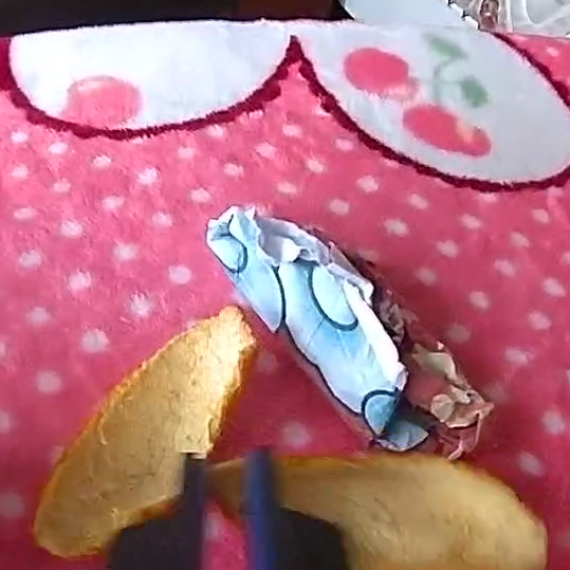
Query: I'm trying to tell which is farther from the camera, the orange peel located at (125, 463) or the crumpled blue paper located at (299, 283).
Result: the crumpled blue paper
